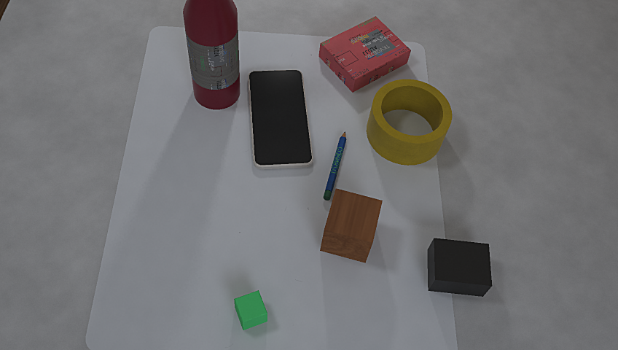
From the lens, the pencil near (334, 168) is about 0.75 m away.
Seen from the camera, of the spot at (390, 95) and the spot at (251, 339) the further one is the spot at (390, 95).
Relative to the camera, the block near (251, 310) sits at a depth of 0.63 m.
The camera's distance to the spot at (369, 238) comes out to 0.65 m.
Relative to the camera, the spot at (259, 90) sits at a depth of 0.80 m.
The camera is separated from the spot at (388, 177) by 0.75 m.
The distance from the camera to the spot at (401, 19) is 0.90 m.
The photo places the spot at (603, 66) at a depth of 0.88 m.
